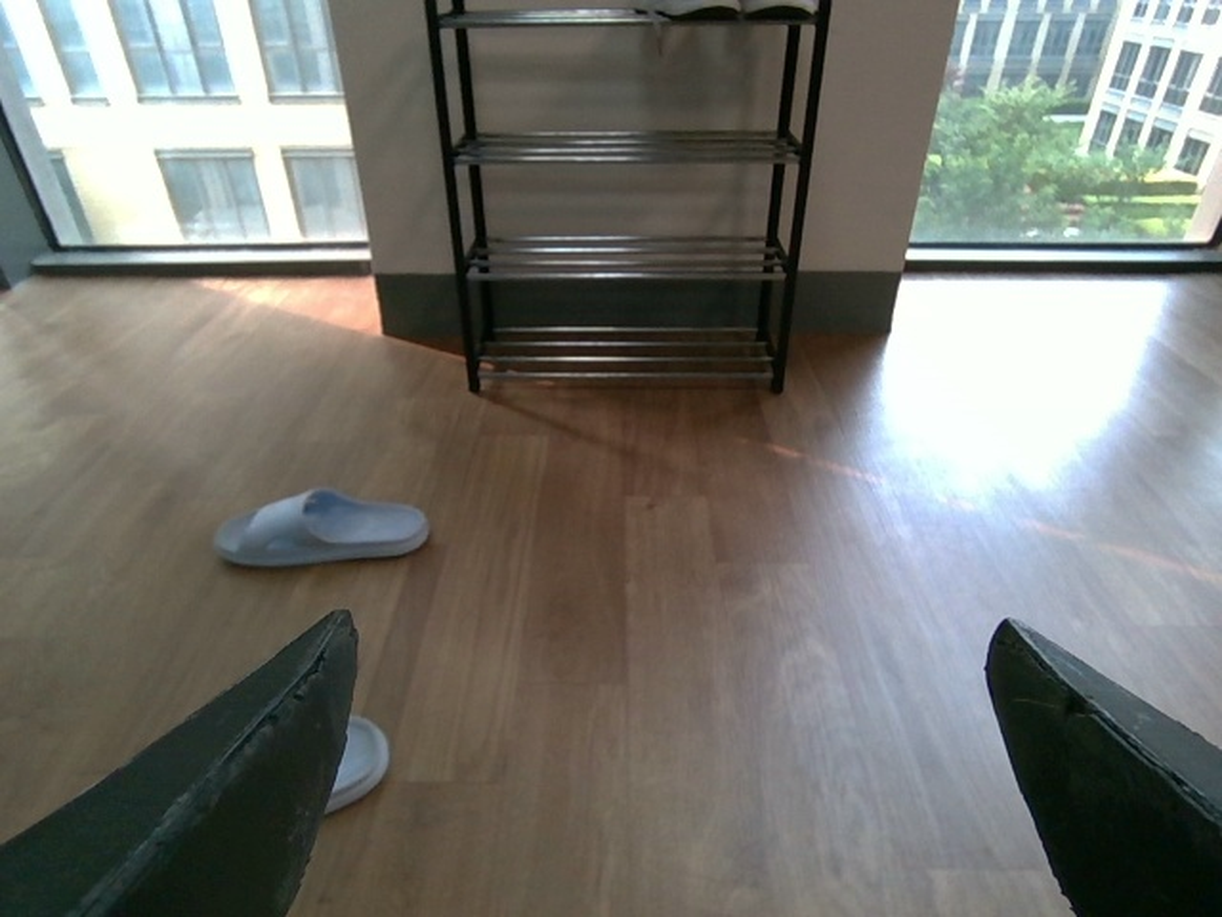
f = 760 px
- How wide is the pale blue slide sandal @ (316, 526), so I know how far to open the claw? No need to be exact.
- around 86 millimeters
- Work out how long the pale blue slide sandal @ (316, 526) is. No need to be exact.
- around 243 millimeters
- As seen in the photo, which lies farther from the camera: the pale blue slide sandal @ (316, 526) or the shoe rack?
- the shoe rack
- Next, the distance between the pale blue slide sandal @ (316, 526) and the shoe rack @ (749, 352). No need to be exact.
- around 785 millimeters
